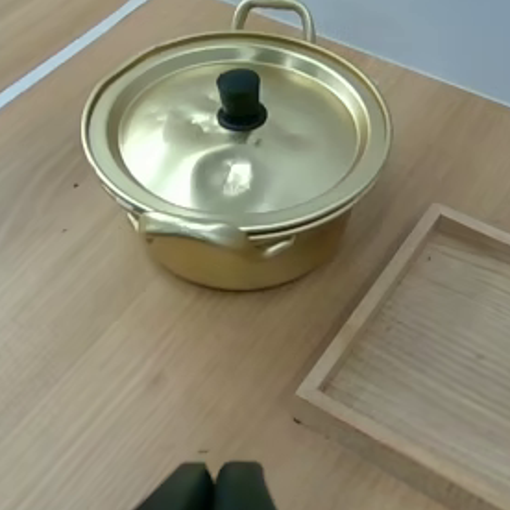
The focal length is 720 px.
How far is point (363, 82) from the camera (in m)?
0.423
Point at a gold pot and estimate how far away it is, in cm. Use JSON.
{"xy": [239, 143], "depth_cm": 38.2}
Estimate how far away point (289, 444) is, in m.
0.360
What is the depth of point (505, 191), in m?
0.477
